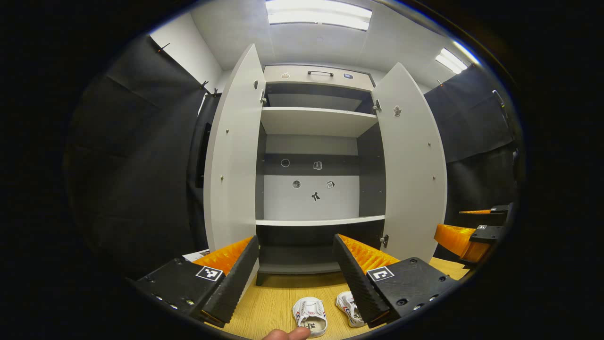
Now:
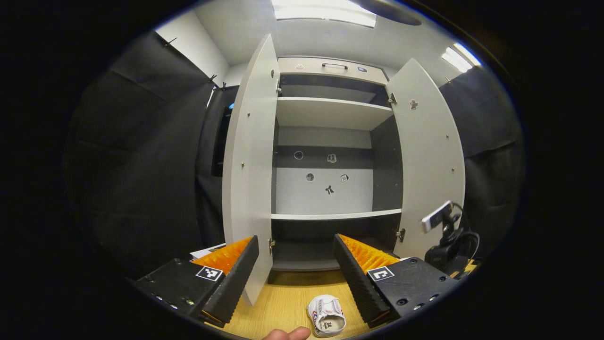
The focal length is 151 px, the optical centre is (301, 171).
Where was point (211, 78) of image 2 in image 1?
[203, 84]
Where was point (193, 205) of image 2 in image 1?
[185, 210]
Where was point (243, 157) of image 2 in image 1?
[223, 170]
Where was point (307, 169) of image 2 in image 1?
[294, 176]
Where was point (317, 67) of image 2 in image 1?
[303, 75]
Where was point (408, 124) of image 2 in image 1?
[392, 132]
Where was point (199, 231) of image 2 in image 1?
[192, 235]
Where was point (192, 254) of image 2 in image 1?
[185, 256]
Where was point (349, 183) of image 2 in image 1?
[335, 189]
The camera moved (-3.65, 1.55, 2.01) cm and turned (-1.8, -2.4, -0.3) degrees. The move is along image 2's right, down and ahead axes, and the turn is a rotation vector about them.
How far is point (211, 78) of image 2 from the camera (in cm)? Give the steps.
In image 1: (203, 84)
Lens distortion: too large to triangulate
Depth ≈ 79.2 cm
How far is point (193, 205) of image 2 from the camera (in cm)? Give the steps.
In image 1: (185, 210)
Lens distortion: too large to triangulate
Depth ≈ 71.4 cm
